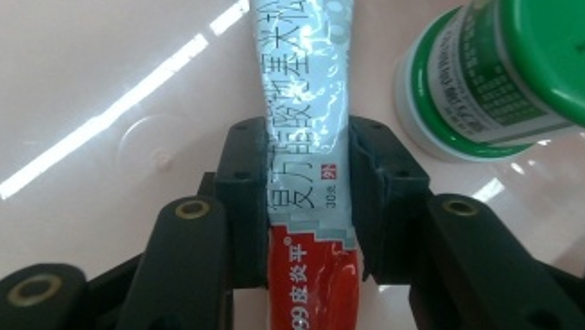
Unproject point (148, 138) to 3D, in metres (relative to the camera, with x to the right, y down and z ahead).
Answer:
(-0.041, -0.007, 0.109)

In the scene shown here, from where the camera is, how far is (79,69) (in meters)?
0.11

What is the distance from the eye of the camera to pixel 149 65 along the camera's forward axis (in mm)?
110

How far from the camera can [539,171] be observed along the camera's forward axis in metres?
0.11

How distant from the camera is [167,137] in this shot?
10.9cm

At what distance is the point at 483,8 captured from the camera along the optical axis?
6.9 centimetres

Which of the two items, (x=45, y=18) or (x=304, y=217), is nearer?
(x=304, y=217)

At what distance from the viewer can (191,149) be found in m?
0.11

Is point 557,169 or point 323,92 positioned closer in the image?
point 323,92

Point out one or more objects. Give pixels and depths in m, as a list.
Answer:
- green cap [533, 60]: 0.059 m
- ointment tube [311, 194]: 0.085 m

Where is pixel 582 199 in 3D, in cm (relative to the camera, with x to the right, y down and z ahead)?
(8.4, 1.0, 11.4)

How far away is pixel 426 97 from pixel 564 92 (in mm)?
37

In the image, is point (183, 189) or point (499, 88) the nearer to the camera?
point (499, 88)

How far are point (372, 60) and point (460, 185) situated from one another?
4.4 cm

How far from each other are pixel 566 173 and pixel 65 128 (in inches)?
5.67

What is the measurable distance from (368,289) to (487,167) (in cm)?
4.9

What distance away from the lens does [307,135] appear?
8.6 cm

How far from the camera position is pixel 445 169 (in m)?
0.11
